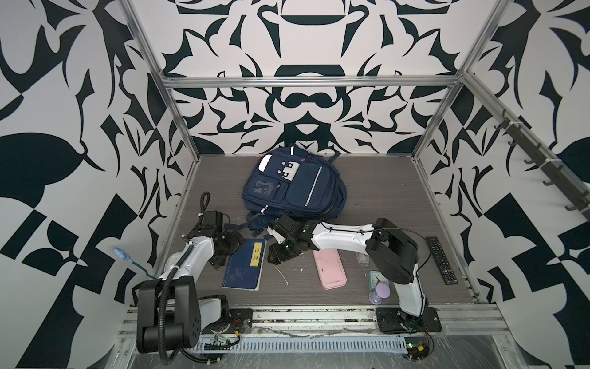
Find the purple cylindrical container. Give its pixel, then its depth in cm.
(382, 291), 73.1 cm
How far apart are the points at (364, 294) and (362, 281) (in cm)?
4.1
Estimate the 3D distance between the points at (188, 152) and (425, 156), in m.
1.261
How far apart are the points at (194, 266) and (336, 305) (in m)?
0.516
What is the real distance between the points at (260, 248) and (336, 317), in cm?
35.5
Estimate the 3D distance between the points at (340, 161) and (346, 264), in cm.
56.0
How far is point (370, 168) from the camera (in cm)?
124.9
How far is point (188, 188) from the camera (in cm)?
115.9
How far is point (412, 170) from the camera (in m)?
1.222
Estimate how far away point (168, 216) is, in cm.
102.6
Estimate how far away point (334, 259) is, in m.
0.865
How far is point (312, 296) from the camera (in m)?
0.808
